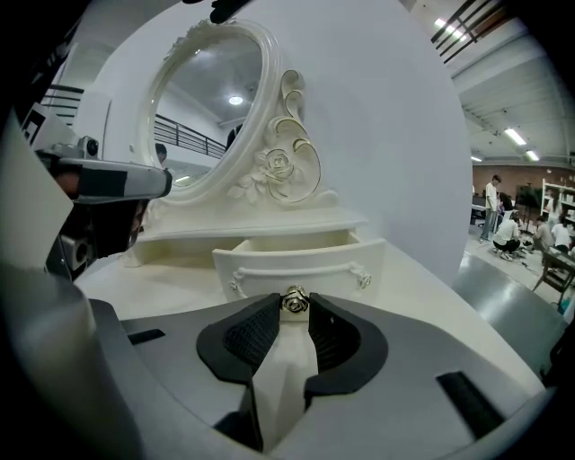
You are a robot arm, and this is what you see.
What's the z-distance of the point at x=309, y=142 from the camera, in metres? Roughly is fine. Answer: approximately 0.23 m
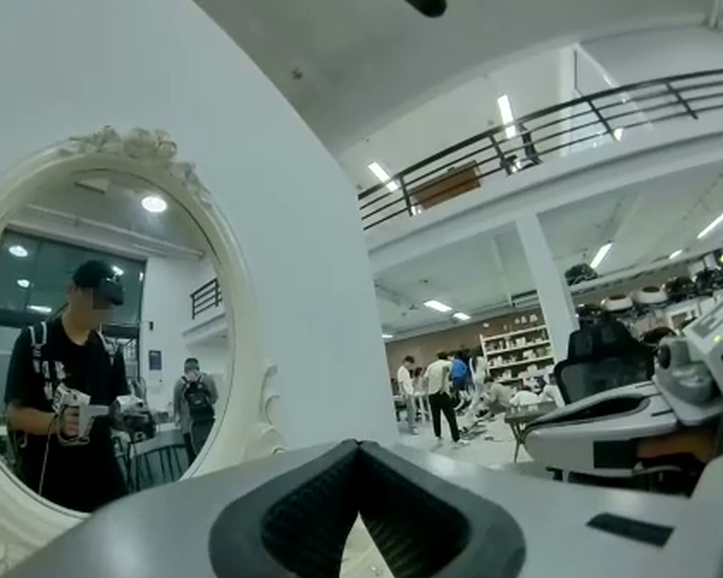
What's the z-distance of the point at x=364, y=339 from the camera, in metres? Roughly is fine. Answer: approximately 0.89 m
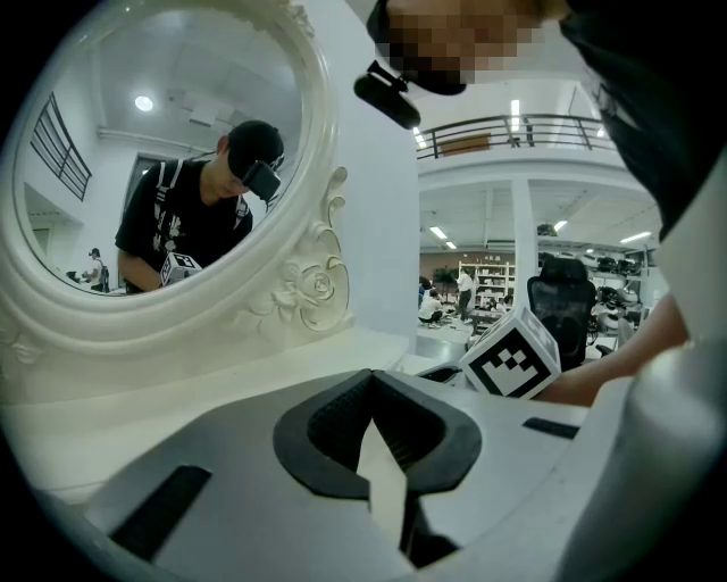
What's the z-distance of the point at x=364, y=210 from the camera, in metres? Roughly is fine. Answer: approximately 0.38 m
